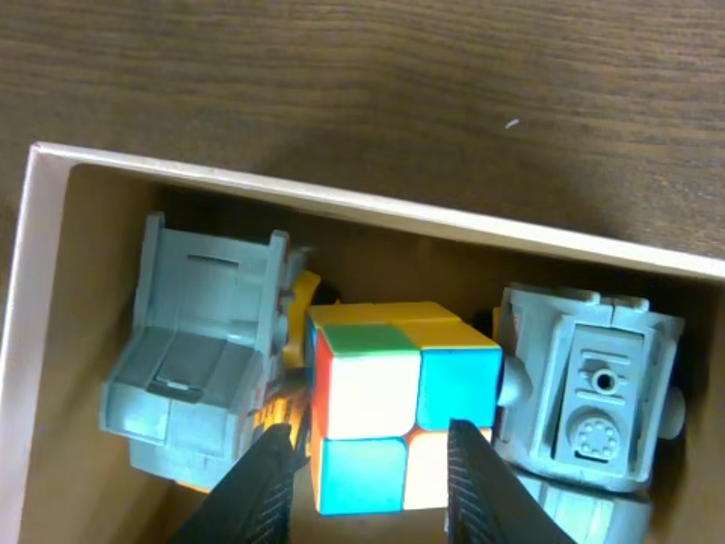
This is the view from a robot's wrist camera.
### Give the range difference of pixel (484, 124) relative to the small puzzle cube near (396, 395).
~65 millimeters

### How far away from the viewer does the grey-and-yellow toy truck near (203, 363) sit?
~149 millimeters

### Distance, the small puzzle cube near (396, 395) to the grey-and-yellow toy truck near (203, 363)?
~60 millimeters

